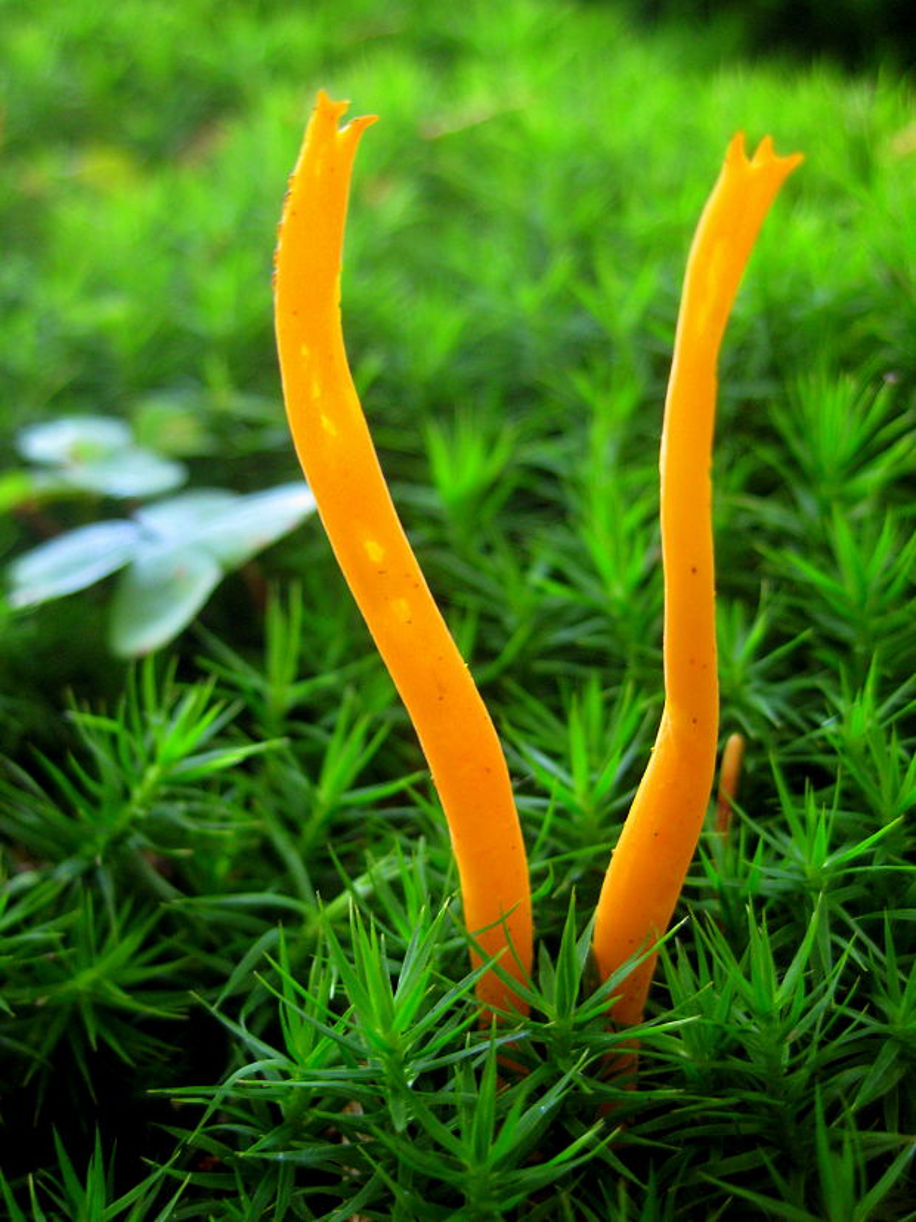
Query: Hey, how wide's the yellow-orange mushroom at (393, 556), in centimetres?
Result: 0.4 centimeters.
